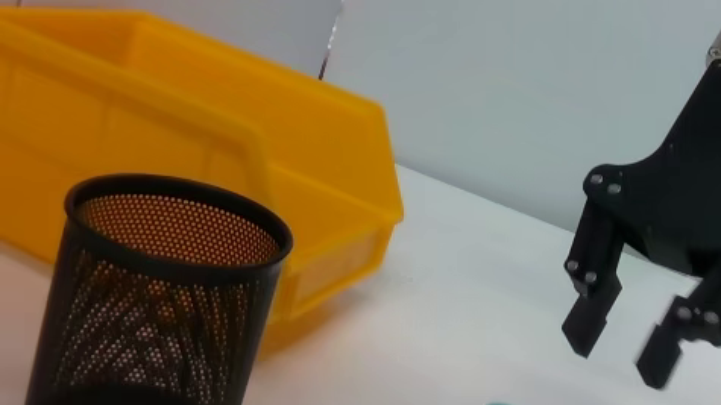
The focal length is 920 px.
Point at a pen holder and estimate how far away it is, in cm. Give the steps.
Pixel: (144, 355)
Edges: (41, 325), (251, 367)
Size in pixels = √((251 − 41)² + (367 − 325)²) = 214 px
Physical size ≈ 7.6 cm
Depth = focal length × physical size ÷ size in pixels = 920 × 7.6 ÷ 214 = 32.7 cm
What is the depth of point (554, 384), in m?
0.553
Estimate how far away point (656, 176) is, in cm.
43.0
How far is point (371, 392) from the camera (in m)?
0.479
